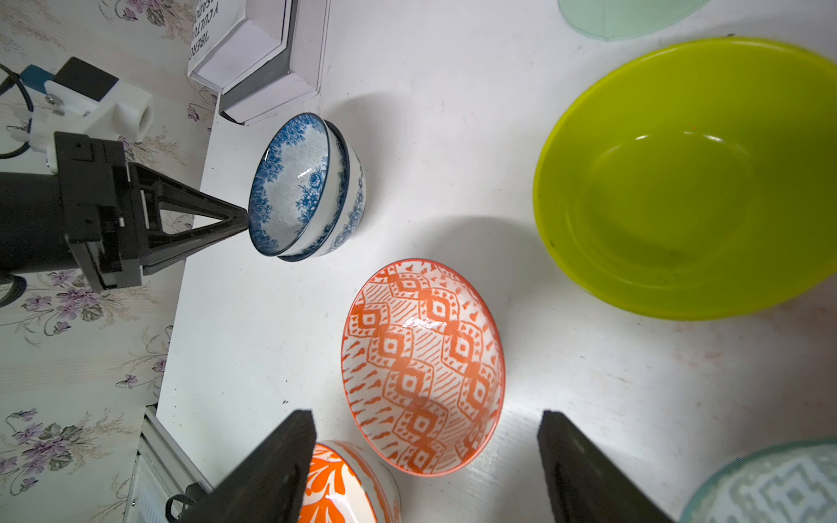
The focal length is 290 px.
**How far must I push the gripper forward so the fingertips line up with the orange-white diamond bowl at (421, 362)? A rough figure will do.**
4 in.

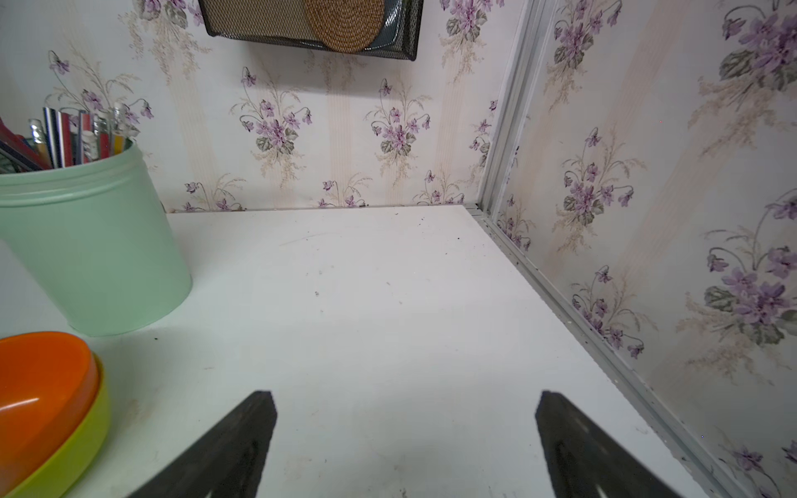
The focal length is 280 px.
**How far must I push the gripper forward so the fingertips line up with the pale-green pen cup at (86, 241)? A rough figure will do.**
6 in.

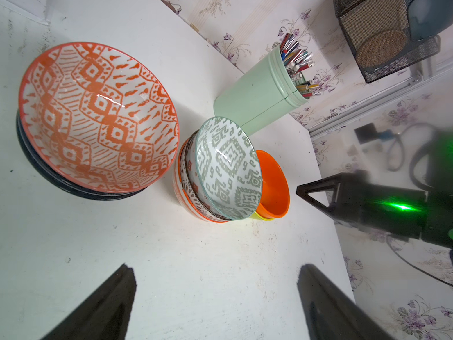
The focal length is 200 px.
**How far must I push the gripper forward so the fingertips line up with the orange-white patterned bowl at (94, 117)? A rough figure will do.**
5 in.

